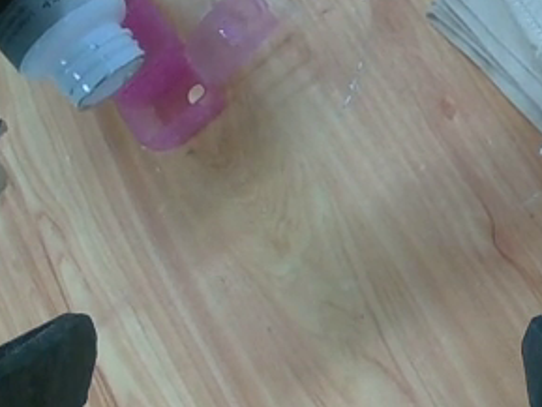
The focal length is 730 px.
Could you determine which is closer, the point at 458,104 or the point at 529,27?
the point at 529,27

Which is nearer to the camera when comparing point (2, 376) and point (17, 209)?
point (2, 376)

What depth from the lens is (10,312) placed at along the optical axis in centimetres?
35.9

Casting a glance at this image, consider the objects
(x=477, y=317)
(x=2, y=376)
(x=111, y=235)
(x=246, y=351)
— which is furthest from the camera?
(x=111, y=235)

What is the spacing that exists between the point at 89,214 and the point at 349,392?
5.87 inches

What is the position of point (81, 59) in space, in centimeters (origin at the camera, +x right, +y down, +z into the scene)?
(-7.1, -5.4, 28.4)

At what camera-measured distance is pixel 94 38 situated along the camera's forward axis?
0.936 ft

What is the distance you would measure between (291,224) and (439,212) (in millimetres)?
64

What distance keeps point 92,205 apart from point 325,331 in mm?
128

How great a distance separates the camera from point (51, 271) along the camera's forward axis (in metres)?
0.35

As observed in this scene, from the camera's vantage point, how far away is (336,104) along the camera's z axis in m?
0.32

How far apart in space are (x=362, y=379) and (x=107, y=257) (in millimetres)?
132

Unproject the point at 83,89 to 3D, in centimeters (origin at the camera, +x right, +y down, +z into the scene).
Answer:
(-7.1, -4.3, 28.8)

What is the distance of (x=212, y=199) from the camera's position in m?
0.33

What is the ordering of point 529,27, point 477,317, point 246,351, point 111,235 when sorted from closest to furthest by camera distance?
point 529,27, point 477,317, point 246,351, point 111,235

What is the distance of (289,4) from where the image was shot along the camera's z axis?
0.33 metres

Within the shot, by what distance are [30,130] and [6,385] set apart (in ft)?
0.90

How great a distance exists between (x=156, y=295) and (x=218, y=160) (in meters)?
0.07

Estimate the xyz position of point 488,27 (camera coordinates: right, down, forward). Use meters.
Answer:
(0.082, -0.066, 0.272)

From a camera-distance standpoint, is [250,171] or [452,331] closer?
[452,331]

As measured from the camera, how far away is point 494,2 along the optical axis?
10.64 inches

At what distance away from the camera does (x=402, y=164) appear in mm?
301

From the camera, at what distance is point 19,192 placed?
36.8 centimetres
